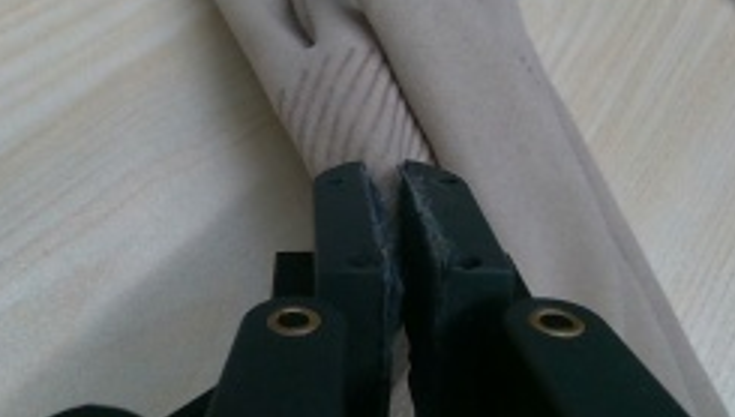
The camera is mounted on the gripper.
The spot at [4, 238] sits 12 centimeters from the camera.
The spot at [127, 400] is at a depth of 12 centimeters.
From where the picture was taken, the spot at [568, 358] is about 7 centimeters away.
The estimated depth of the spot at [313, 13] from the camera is 14 centimeters.
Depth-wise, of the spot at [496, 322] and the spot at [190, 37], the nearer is the spot at [496, 322].
